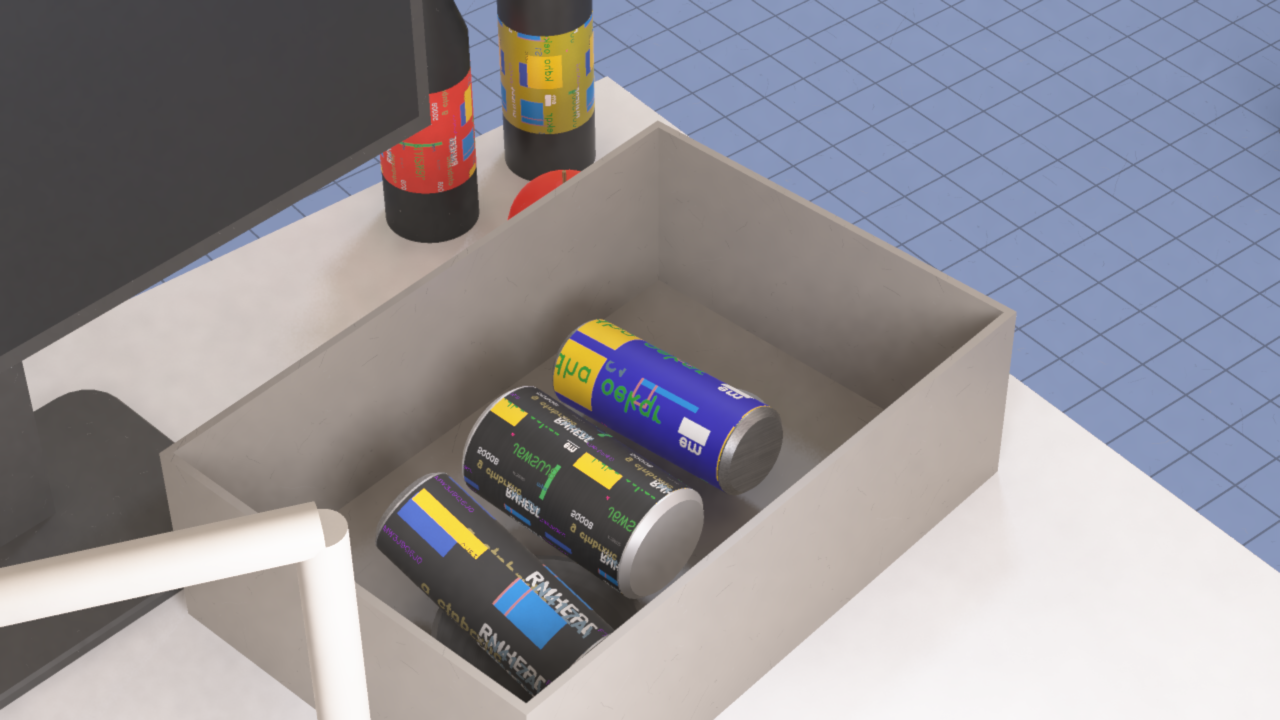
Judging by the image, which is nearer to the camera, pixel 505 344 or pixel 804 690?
pixel 804 690

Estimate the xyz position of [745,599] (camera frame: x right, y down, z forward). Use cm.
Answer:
(5.3, 12.1, 130.2)

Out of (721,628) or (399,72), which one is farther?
(399,72)

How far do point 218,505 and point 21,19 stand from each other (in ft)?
0.847

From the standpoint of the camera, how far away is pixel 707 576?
125.9 centimetres

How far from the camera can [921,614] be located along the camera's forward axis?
139.2 centimetres

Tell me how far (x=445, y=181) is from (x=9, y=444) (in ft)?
1.125

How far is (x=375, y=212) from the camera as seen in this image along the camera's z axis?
5.426 feet

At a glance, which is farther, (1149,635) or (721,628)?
(1149,635)

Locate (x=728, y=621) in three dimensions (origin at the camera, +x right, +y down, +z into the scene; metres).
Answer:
(0.044, 0.131, 1.299)

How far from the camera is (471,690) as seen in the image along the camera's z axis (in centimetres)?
121.0

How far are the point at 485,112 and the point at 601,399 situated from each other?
1.341m

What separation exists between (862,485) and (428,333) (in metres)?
0.264

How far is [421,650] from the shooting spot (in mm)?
1225

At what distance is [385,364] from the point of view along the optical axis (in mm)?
1420

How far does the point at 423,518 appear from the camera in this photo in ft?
4.346

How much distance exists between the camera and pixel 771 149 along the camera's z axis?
269.5cm
